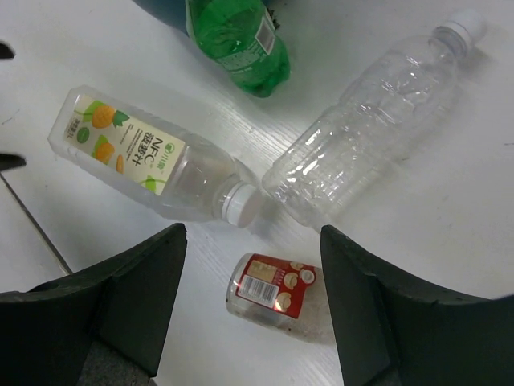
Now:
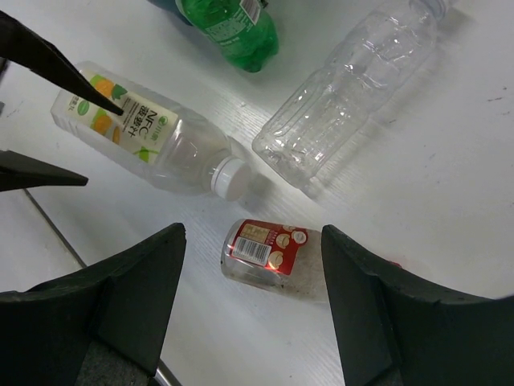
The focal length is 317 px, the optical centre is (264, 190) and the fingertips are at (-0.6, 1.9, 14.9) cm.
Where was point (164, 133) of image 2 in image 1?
[171, 161]
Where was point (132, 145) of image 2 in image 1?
[138, 175]
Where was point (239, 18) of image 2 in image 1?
[253, 49]
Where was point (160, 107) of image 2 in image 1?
[165, 133]
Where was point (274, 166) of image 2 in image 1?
[284, 203]
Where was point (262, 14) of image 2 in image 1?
[275, 42]
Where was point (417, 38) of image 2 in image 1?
[435, 76]
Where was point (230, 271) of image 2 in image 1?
[236, 309]
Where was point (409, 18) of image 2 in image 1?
[428, 57]
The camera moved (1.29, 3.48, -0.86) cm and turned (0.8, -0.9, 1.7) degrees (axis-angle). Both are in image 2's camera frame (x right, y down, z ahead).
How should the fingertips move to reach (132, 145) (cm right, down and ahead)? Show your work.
Match in image 1: (138, 175)
Lens distortion: small
Without the rotation = (138, 175) rotated by (-0.8, 0.9, -1.7) degrees = (143, 183)
Disparity in y = 183 - 145 = 38 px
Pixels from centre = 183 - 190 = -7 px
Depth = (focal length × move down - pixels from centre × move ahead) / disparity = (317 × 3.48 - (-7) × (-0.86)) / 38 = (1103.16 - 6.02) / 38 = 1097.14 / 38 = 28.9 cm
Right of the camera = (x - centre x) × depth / focal length = (132 - 264) × 28.9 / 317 = -12.0 cm
Down from the camera = (y - centre y) × depth / focal length = (145 - 190) × 28.9 / 317 = -4.1 cm
Offset = (right, down, depth) - fingertips = (-12.0, -4.1, 28.9) - (-0.6, 1.9, 14.9) = (-11.4, -6.0, 14.0) cm
Between the fingers? no
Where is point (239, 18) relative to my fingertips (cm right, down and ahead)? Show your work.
Match in image 1: (253, 49)
Lens distortion: small
Without the rotation = (253, 49) rotated by (-0.8, 0.9, -1.7) degrees = (254, 55)
Disparity in y = 55 - 18 = 37 px
Pixels from centre = 55 - 190 = -135 px
Depth = (focal length × move down - pixels from centre × move ahead) / disparity = (317 × 3.48 - (-135) × (-0.86)) / 37 = (1103.16 - 116.1) / 37 = 987.06 / 37 = 26.7 cm
Right of the camera ≈ -2.1 cm
Down from the camera ≈ -14.8 cm
Offset = (right, down, depth) - fingertips = (-2.1, -14.8, 26.7) - (-0.6, 1.9, 14.9) = (-1.5, -16.7, 11.8) cm
Between the fingers? no
